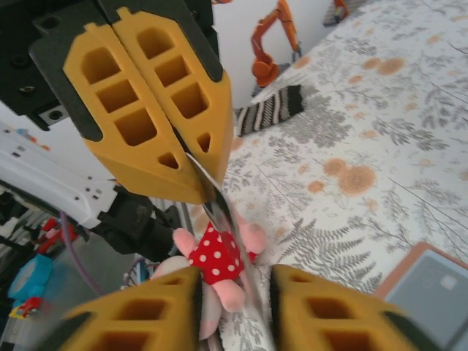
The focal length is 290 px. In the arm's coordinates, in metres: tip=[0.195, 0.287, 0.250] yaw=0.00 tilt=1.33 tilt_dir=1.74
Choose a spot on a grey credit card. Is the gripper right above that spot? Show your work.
Grey credit card: at (431, 292)
Spot straight below the gripper: below the image
Gap right in the image ≈ 0.052 m
Gap up in the image ≈ 0.067 m
Image right, in the arm's axes = (cos(yaw), sin(yaw)) = (cos(0.00), sin(0.00)) = (1.000, 0.000)
Image up, in the arm's axes = (-sin(yaw), cos(yaw)) = (0.000, 1.000)
Move = gap right · image right + gap up · image up = 0.052 · (1.000, 0.000) + 0.067 · (0.000, 1.000) = (0.052, 0.067) m
Target = tip + move = (0.195, 0.287) + (0.052, 0.067) = (0.247, 0.354) m
Length of the move = √(0.052² + 0.067²) = 0.085 m
Lined up (within 0.02 m)? 0.085 ≥ 0.02, so no
